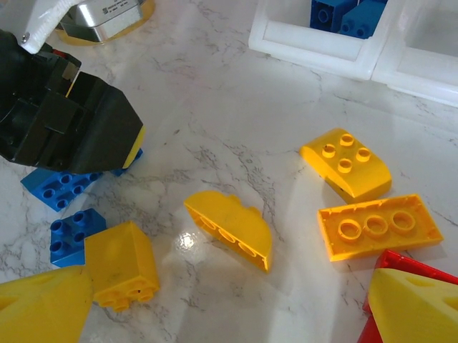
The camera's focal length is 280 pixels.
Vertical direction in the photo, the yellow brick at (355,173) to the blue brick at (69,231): down.
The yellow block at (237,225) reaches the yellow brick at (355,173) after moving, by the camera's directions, 7.9cm right, 3.1cm up and 2.2cm forward.
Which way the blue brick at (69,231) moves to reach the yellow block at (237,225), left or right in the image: right.
